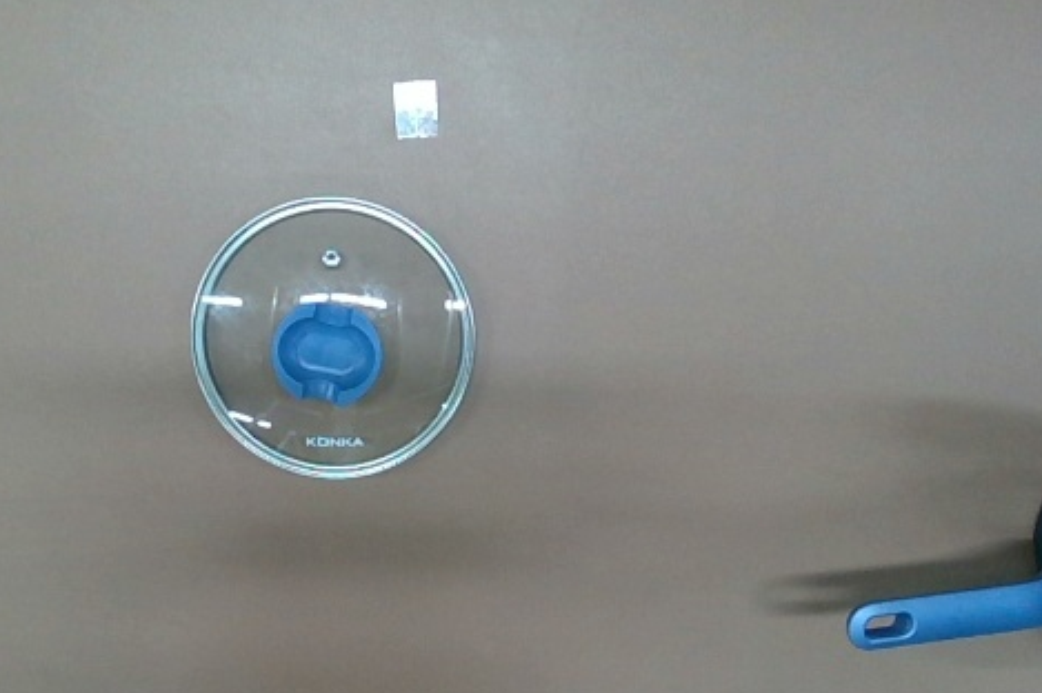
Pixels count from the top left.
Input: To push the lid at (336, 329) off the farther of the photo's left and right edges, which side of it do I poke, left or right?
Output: left
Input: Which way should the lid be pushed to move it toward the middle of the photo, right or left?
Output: right
